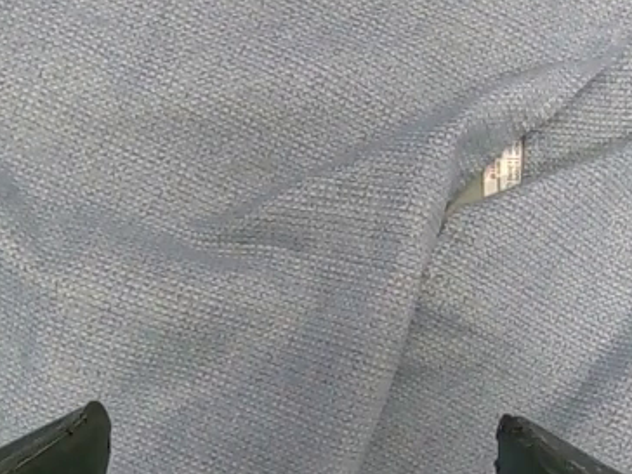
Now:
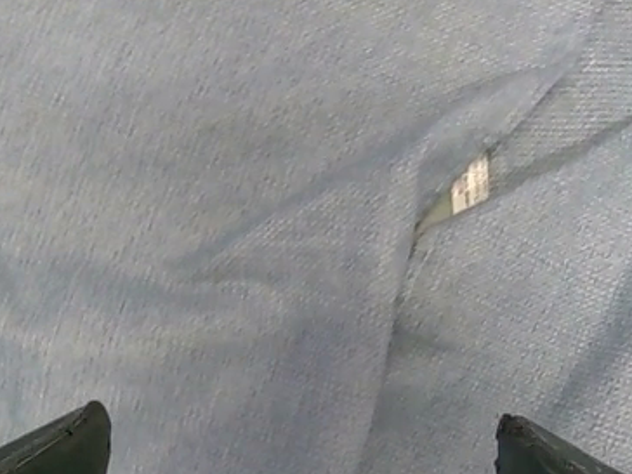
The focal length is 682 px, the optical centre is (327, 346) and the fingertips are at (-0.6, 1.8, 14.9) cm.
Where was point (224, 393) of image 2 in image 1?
[240, 355]
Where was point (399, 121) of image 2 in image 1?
[438, 100]
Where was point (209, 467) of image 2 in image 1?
[218, 430]
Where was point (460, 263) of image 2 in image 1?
[489, 244]
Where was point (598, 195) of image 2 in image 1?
[631, 191]
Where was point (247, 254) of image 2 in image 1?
[275, 217]
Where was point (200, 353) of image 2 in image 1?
[220, 312]
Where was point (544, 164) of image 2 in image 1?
[578, 156]
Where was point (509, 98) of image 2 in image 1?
[550, 84]
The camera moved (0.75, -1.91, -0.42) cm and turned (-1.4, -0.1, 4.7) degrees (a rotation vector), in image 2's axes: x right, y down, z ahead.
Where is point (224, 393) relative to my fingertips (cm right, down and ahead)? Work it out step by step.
In image 1: (240, 355)
Lens distortion: small
Corrected for the turn = (240, 355) rotated by (1.4, 0.1, -4.7) degrees = (242, 345)
Parallax in y = 345 - 393 = -48 px
Pixels from centre = 345 - 346 = -1 px
Depth = (focal length * move down - pixels from centre * move ahead) / parallax = (682 * (-1.91) - (-1) * (-0.42)) / (-48) = (-1302.62 - 0.42) / (-48) = -1303.04 / (-48) = 27.1 cm
Right of the camera = (x - centre x) * depth / focal length = (224 - 327) * 27.1 / 682 = -4.1 cm
Down from the camera = (y - centre y) * depth / focal length = (393 - 346) * 27.1 / 682 = 1.9 cm
From the fingertips = (right, down, depth) - fingertips = (-4.1, 1.9, 27.1) - (-0.6, 1.8, 14.9) = (-3.5, 0.1, 12.2) cm
If I closed now, would that point be between the fingertips? no
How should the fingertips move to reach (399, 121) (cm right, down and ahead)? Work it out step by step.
In image 1: (438, 100)
Lens distortion: small
Corrected for the turn = (438, 100) rotated by (1.4, 0.1, -4.7) degrees = (419, 73)
Parallax in y = 73 - 121 = -48 px
Pixels from centre = 73 - 346 = -273 px
Depth = (focal length * move down - pixels from centre * move ahead) / parallax = (682 * (-1.91) - (-273) * (-0.42)) / (-48) = (-1302.62 - 114.66) / (-48) = -1417.28 / (-48) = 29.5 cm
Right of the camera = (x - centre x) * depth / focal length = (399 - 327) * 29.5 / 682 = 3.1 cm
Down from the camera = (y - centre y) * depth / focal length = (121 - 346) * 29.5 / 682 = -9.7 cm
From the fingertips = (right, down, depth) - fingertips = (3.1, -9.7, 29.5) - (-0.6, 1.8, 14.9) = (3.7, -11.5, 14.6) cm
If I closed now, would that point be between the fingertips? no
